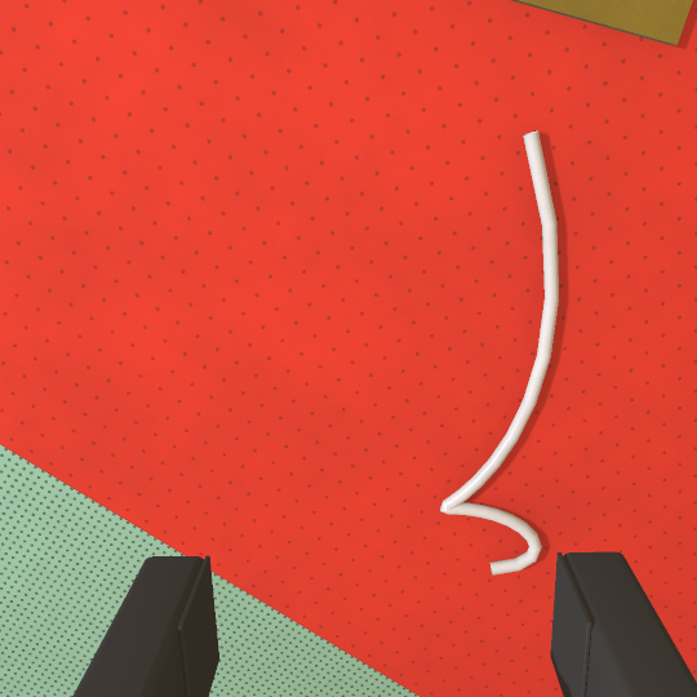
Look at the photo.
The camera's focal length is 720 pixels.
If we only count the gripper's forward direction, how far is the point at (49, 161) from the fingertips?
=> Looks like 21.5 centimeters.
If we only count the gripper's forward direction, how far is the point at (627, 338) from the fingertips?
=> Looks like 22.5 centimeters.
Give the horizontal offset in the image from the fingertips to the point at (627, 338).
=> It's 12.1 centimeters to the right.
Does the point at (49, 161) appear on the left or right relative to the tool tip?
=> That's left.
